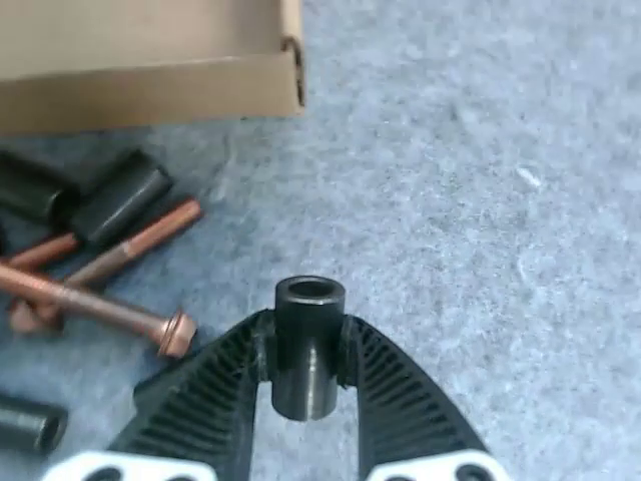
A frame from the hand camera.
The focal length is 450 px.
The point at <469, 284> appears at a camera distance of 175 mm.
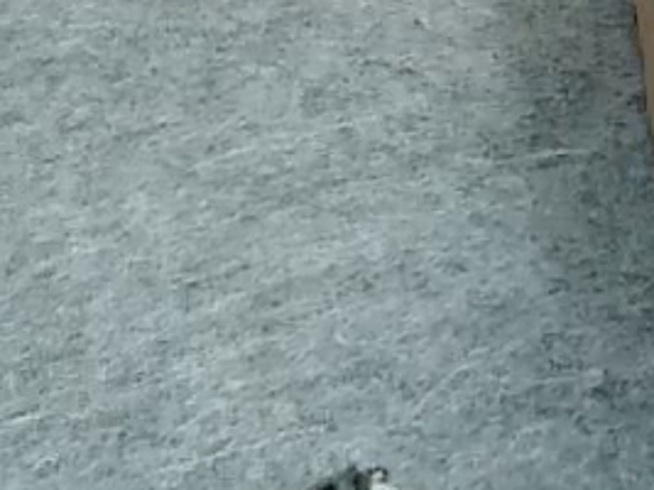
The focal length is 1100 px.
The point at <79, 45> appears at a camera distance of 291 mm.
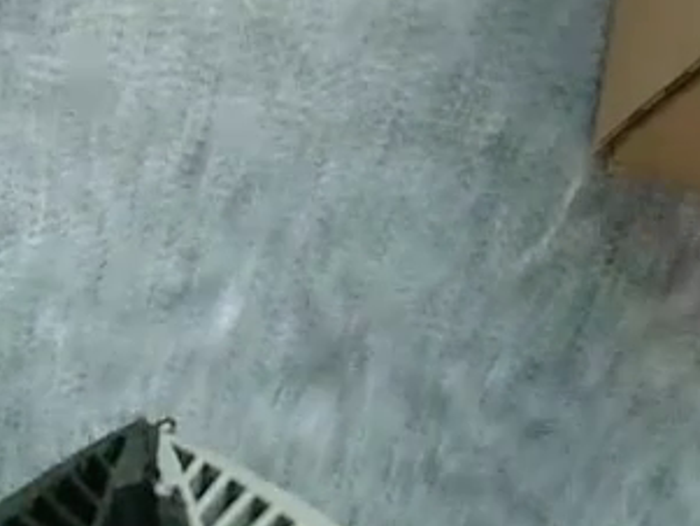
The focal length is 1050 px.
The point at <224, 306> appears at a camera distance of 172 mm.
